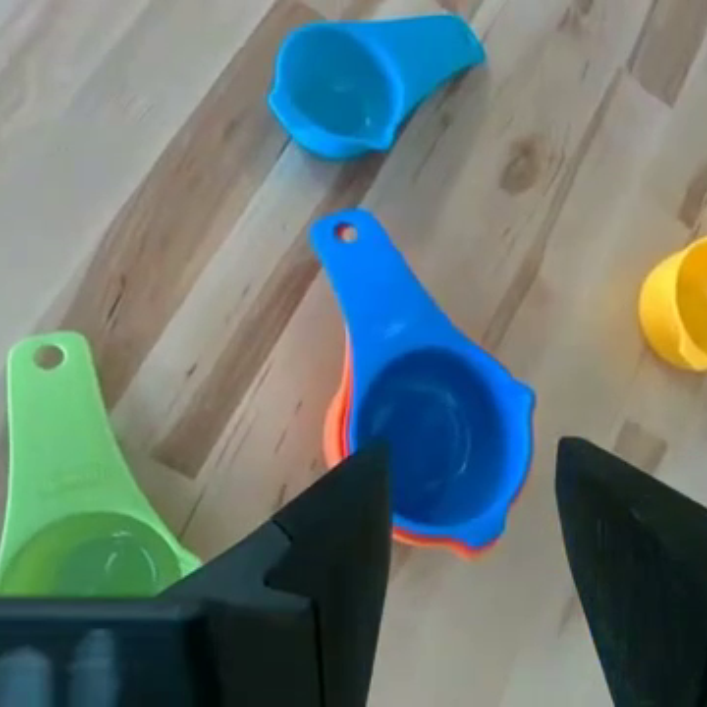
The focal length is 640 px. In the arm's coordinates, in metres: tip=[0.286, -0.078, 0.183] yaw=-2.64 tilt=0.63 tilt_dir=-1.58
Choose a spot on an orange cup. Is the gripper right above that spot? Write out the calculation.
Orange cup: pixel (338, 419)
Spot straight below the gripper: (306, 479)
Gap right in the image ≈ 0.004 m
Gap up in the image ≈ 0.023 m
Image right, in the arm's axes = (cos(yaw), sin(yaw)) = (cos(-2.64), sin(-2.64)) = (-0.877, -0.481)
Image up, in the arm's axes = (-sin(yaw), cos(yaw)) = (0.481, -0.877)
Move = gap right * image right + gap up * image up = 0.004 * (-0.877, -0.481) + 0.023 * (0.481, -0.877) = (0.008, -0.022) m
Goal = tip + move = (0.286, -0.078) + (0.008, -0.022) = (0.294, -0.100) m
Length of the move = sqrt(0.008^2 + (-0.022)^2) = 0.023 m
Lined up (within 0.02 m)? 0.023 >= 0.02, so no
